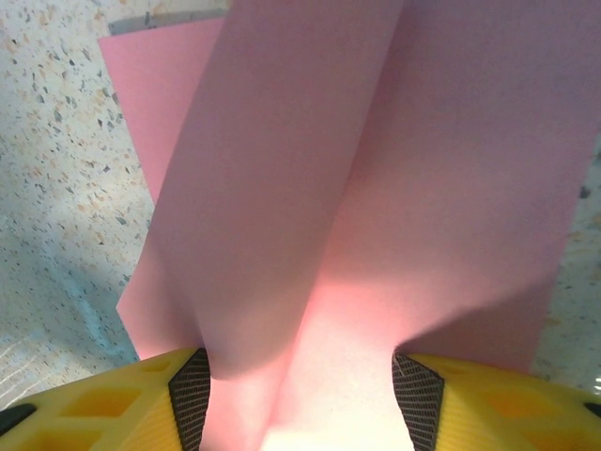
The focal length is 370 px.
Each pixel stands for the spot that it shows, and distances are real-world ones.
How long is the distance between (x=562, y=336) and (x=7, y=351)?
0.333 m

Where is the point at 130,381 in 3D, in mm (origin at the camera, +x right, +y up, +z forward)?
(-34, -30, 72)

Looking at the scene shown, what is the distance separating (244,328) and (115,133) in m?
0.063

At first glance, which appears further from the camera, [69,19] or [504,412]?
[69,19]

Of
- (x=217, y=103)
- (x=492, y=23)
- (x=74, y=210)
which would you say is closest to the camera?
(x=492, y=23)

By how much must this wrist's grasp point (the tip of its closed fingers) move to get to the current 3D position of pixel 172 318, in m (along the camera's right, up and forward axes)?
(-0.037, 0.010, 0.008)

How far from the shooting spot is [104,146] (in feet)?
0.341

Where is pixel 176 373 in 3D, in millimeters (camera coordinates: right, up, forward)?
(-26, -29, 74)

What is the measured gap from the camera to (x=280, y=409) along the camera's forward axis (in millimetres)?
124

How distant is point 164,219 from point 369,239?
50 millimetres

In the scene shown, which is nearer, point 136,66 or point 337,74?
point 337,74

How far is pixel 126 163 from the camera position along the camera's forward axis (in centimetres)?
10.3

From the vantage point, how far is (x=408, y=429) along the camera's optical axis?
93 mm

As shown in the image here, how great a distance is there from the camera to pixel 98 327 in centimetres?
16.6

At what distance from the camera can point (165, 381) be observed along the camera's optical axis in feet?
0.233

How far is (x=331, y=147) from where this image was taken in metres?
0.067

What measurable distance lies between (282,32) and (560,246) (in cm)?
6.0

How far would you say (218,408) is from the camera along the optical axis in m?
0.108

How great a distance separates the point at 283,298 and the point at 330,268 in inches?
0.52

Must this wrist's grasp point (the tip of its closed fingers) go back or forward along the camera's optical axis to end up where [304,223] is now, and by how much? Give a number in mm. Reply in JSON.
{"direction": "back", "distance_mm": 17}

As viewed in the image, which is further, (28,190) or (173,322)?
(28,190)

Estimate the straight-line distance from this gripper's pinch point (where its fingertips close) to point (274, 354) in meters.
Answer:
0.009

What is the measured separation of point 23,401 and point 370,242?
0.234 feet

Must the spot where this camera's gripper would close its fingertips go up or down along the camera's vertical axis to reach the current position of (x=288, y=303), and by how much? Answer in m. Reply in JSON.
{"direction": "up", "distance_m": 0.017}

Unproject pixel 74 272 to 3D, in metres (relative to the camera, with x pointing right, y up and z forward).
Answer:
(-0.094, -0.018, 0.151)

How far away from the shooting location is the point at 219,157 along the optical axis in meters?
0.079

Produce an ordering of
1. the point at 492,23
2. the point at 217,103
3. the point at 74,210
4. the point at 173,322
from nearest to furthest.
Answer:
the point at 492,23 → the point at 217,103 → the point at 173,322 → the point at 74,210
